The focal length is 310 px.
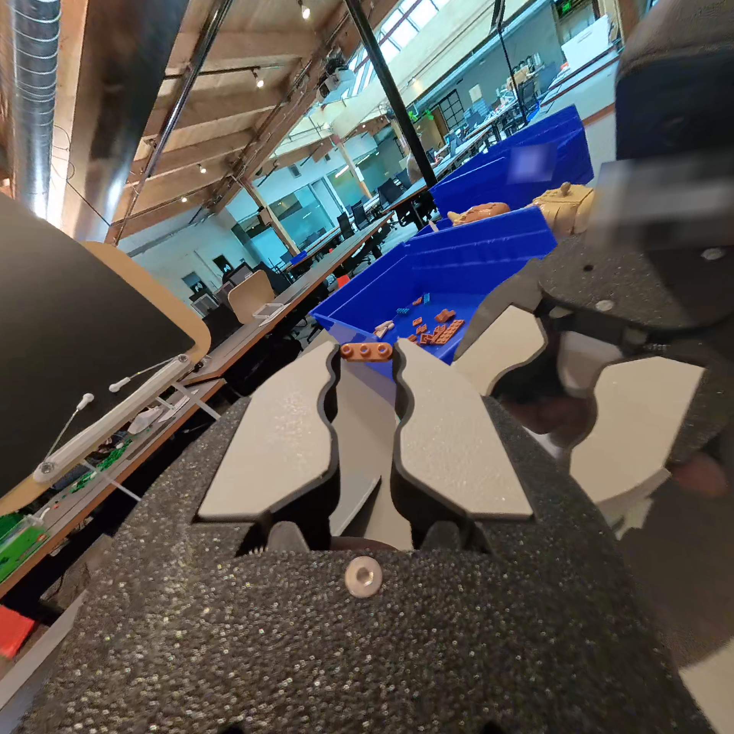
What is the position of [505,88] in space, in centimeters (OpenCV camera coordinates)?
(219.5, -439.9, 486.4)

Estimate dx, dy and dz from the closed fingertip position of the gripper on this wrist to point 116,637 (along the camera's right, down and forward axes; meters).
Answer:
(-0.037, 0.050, -0.098)

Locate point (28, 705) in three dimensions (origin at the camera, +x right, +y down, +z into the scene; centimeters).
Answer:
(-33.7, 33.7, 30.7)

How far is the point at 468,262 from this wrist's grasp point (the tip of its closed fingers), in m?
0.35

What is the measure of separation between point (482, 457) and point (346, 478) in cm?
25.2

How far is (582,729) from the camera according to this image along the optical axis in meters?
0.04

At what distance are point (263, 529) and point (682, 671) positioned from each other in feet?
0.58

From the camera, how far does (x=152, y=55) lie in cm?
216.2

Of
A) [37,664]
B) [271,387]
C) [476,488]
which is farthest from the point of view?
[37,664]

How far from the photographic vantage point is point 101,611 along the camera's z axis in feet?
0.16

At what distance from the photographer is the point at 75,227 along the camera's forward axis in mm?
4016

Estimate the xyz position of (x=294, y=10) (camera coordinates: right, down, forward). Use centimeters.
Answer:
(-97.4, -476.3, 411.9)

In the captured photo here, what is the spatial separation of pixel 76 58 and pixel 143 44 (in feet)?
2.05

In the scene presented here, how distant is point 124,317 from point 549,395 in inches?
21.36

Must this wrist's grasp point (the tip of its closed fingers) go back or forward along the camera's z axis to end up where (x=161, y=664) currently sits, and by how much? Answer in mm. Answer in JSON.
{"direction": "back", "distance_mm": 103}

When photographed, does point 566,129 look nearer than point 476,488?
No

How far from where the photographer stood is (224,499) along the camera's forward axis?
6.5cm

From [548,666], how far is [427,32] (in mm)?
7155

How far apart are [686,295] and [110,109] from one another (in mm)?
4213

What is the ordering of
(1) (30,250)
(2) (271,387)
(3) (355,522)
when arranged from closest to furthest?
(2) (271,387) → (3) (355,522) → (1) (30,250)

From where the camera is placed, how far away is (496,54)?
4.82 metres

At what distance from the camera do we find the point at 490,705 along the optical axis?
3.8 centimetres

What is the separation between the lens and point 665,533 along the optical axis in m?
0.15

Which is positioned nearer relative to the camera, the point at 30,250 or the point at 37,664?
the point at 37,664

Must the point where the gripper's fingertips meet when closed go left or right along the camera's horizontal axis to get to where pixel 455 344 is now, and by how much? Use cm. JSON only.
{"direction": "right", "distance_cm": 8.5}

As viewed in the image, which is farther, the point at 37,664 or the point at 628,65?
the point at 37,664

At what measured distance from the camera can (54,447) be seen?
367mm
